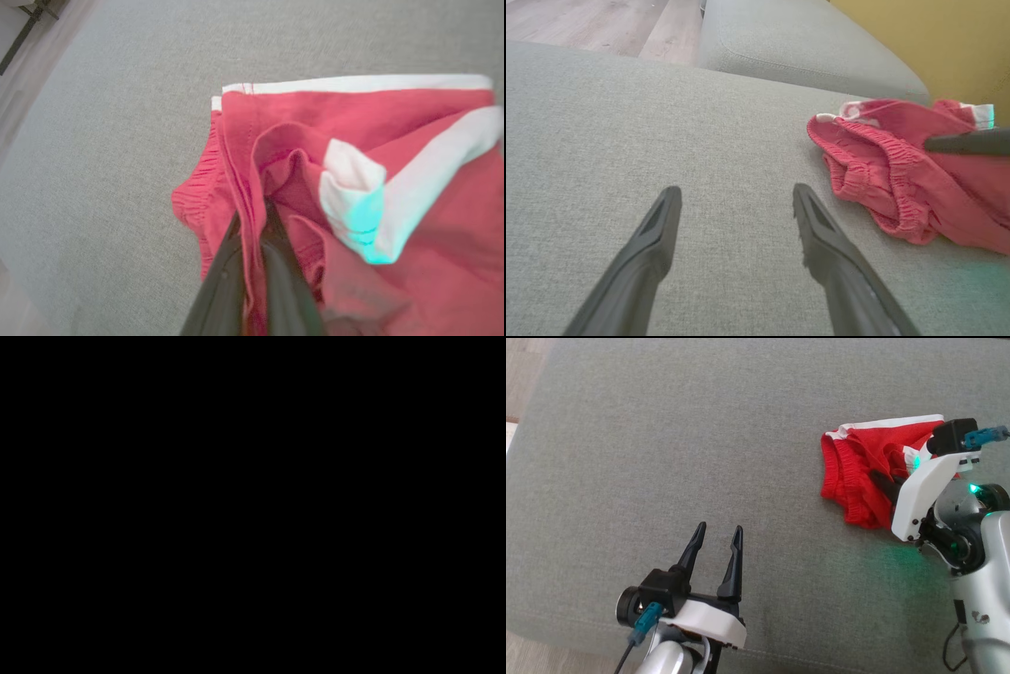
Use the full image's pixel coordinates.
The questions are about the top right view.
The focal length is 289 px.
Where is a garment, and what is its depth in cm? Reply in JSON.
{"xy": [918, 180], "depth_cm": 21.1}
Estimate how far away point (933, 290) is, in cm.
19.8
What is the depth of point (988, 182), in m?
0.20
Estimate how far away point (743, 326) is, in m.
0.16
